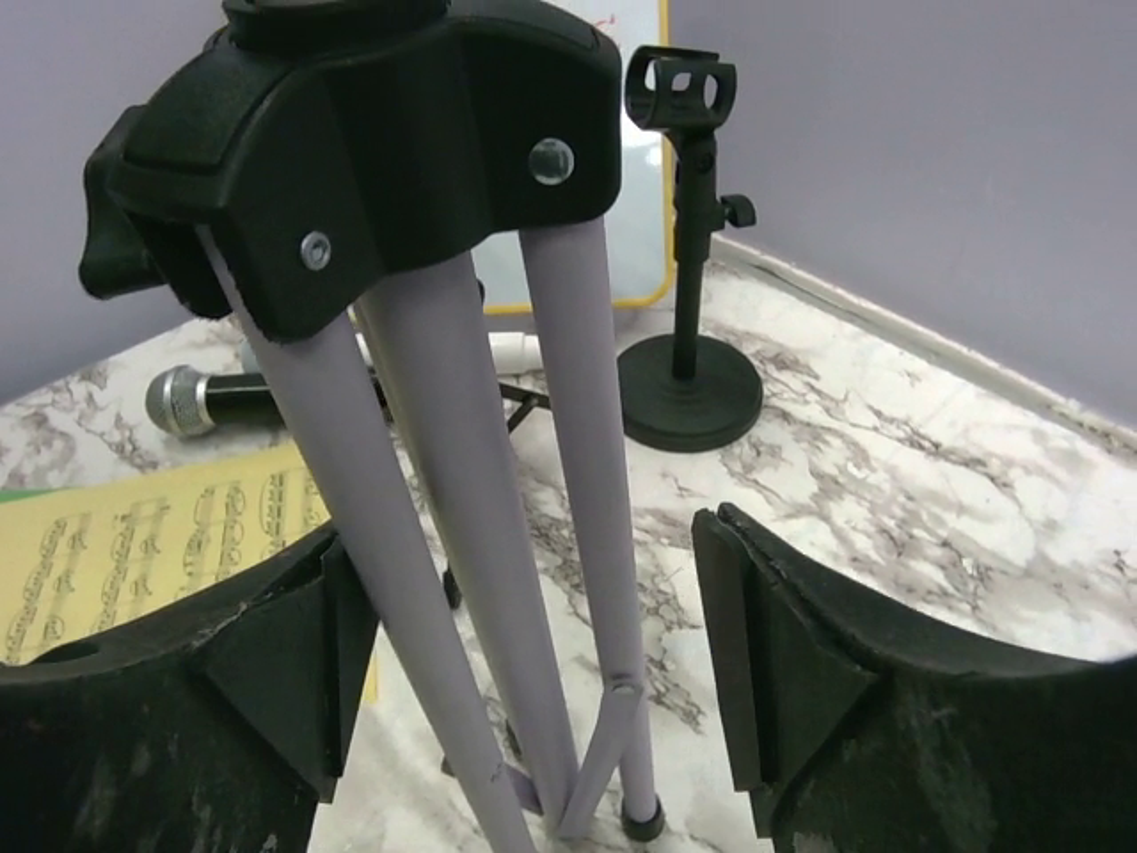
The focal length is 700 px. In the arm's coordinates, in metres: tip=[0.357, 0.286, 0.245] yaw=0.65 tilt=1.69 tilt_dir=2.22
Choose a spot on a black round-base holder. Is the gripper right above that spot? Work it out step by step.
Black round-base holder: pixel (700, 413)
Spot straight below the gripper: (546, 522)
Error right in the picture ≈ 0.080 m
Error up in the picture ≈ 0.257 m
Picture right, in the arm's axes = (cos(yaw), sin(yaw)) = (cos(0.65), sin(0.65)) = (0.796, 0.605)
Picture up, in the arm's axes = (-sin(yaw), cos(yaw)) = (-0.605, 0.796)
Move = error right * picture right + error up * picture up = 0.080 * (0.796, 0.605) + 0.257 * (-0.605, 0.796) = (-0.092, 0.253) m
Target = tip + move = (0.357, 0.286) + (-0.092, 0.253) = (0.265, 0.539) m
Distance to move = sqrt((-0.092)^2 + 0.253^2) = 0.269 m
Lined up (within 0.02 m)? 0.269 >= 0.02, so no
